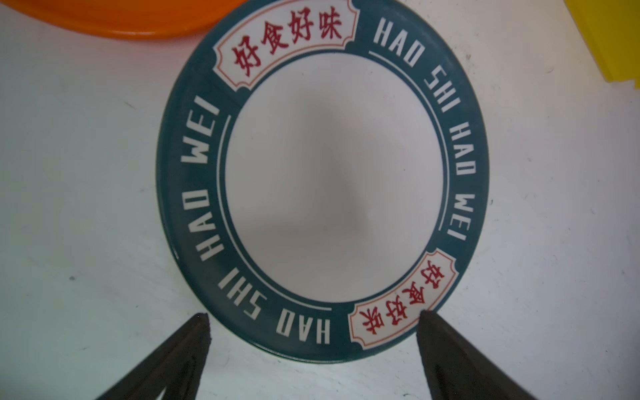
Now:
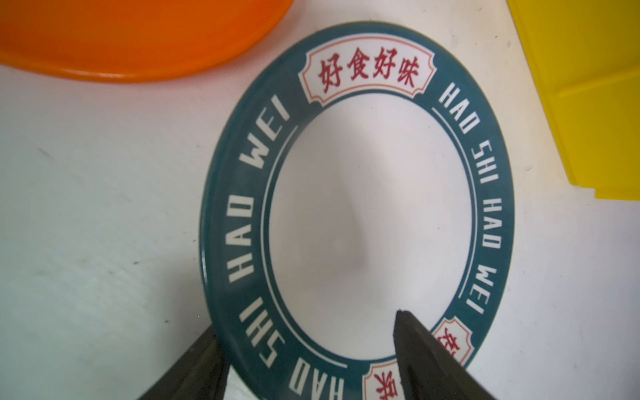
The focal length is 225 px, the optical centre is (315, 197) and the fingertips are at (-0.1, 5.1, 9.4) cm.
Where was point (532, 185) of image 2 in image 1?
[554, 90]
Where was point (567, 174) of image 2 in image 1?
[601, 70]
